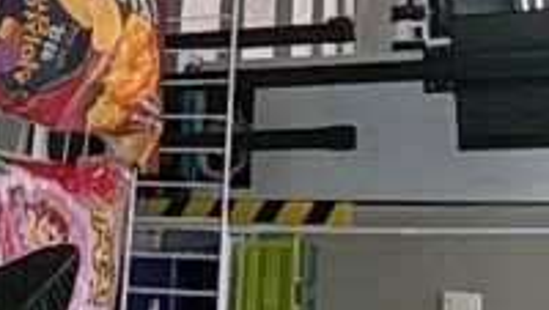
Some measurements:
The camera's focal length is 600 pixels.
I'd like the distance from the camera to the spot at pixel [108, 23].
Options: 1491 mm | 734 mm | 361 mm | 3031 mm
361 mm
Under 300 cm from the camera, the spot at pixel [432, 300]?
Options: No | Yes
Yes
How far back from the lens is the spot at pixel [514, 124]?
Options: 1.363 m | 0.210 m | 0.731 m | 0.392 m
1.363 m
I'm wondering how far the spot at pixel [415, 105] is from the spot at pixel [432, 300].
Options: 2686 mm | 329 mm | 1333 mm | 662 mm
662 mm
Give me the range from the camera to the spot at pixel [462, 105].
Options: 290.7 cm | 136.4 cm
136.4 cm
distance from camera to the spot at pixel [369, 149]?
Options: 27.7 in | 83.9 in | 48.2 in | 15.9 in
83.9 in
